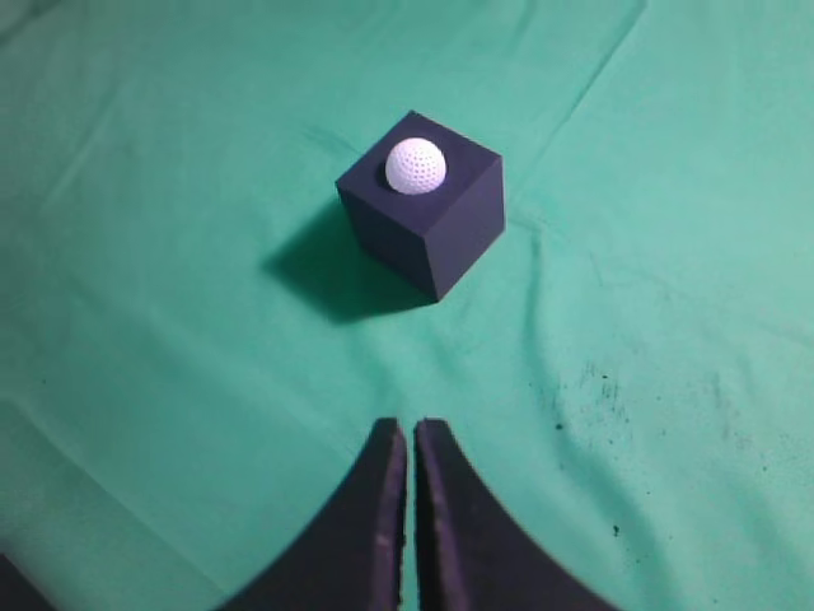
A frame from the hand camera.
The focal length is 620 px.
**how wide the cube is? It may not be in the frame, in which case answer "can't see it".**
0.11 m

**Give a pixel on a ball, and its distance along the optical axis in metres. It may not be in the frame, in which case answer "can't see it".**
(416,167), 0.40 m

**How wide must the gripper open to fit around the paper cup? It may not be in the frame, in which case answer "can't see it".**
can't see it

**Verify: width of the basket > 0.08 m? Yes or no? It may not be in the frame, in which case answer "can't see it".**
can't see it

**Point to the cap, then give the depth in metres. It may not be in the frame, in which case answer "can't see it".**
can't see it

